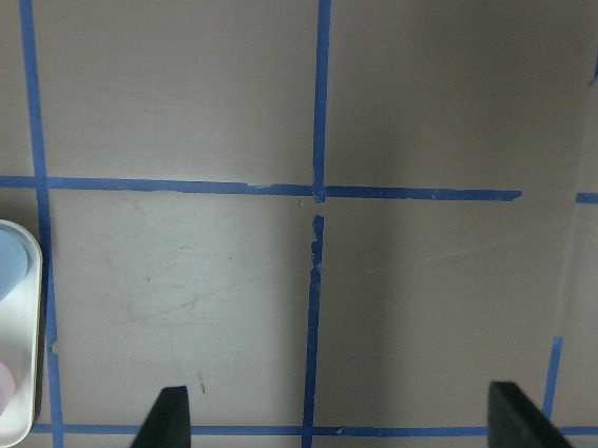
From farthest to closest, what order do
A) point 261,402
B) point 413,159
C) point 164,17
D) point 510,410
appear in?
point 261,402
point 413,159
point 164,17
point 510,410

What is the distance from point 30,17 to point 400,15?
11.87 inches

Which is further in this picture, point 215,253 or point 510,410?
point 215,253

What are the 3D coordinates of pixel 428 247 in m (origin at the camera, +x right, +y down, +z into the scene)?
(0.119, 0.021, 0.450)

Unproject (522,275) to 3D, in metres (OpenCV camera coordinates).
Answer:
(0.211, 0.049, 0.461)

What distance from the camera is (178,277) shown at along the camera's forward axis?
17.46 inches

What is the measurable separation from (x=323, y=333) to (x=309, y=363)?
3.3cm

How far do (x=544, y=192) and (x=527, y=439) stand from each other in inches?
14.80

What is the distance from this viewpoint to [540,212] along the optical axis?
449 mm

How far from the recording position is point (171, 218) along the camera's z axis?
432mm

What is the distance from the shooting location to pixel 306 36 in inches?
15.97

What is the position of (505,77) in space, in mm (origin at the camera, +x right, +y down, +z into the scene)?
(179, -127, 422)

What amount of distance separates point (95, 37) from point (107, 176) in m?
0.114

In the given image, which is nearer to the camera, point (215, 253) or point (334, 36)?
point (334, 36)

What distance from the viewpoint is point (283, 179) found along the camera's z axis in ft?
1.410

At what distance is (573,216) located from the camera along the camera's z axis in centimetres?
45.2

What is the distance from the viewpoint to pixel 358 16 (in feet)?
1.327

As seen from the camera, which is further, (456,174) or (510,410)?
(456,174)

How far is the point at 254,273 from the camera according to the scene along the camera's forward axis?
17.57 inches

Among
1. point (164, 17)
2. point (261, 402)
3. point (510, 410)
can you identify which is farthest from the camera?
point (261, 402)

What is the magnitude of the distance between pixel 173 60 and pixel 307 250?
7.83 inches

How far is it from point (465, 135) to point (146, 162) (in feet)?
0.918

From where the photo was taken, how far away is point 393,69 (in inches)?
16.35
